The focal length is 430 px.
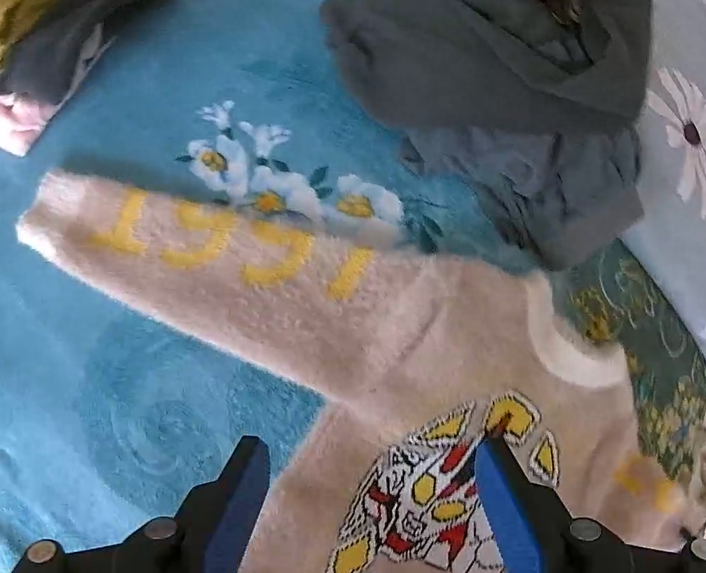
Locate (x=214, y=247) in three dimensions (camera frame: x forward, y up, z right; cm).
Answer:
(31.2, 3.0, -10.3)

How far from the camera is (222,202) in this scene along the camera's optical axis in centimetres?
32.2

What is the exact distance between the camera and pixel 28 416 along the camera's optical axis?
0.869 ft

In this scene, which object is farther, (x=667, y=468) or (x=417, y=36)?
(x=667, y=468)

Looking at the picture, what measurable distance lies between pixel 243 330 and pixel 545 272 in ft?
0.887

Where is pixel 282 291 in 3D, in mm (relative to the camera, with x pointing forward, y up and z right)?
(319, -3, -52)

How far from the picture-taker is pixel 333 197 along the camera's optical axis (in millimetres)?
341

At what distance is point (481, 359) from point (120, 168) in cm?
32.6

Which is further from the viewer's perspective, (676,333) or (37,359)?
(676,333)

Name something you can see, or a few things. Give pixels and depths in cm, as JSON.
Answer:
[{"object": "pink sweater", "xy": [361, 371], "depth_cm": 31.6}, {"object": "teal floral plush blanket", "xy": [31, 329], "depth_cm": 27.4}]

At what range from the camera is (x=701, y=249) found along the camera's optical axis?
14.55 inches

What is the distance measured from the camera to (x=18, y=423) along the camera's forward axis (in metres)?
0.262

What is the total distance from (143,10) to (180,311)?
0.297 m

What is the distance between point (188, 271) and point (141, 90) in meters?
0.169

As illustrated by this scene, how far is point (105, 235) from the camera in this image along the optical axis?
29.4cm

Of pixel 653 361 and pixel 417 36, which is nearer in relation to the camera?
pixel 417 36

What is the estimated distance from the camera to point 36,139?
0.954 feet

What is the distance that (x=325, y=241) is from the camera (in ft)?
1.084
